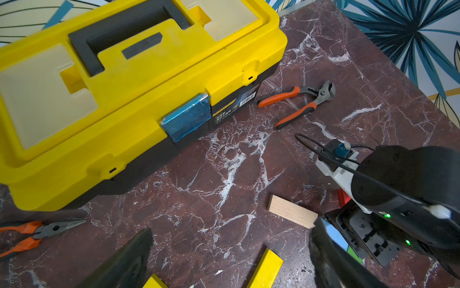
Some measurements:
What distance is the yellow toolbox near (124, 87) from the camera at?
Looks like 6.6 in.
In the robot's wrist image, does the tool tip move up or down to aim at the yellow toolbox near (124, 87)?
Needs to go up.
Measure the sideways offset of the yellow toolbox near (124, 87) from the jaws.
Just about 4.3 in to the left.
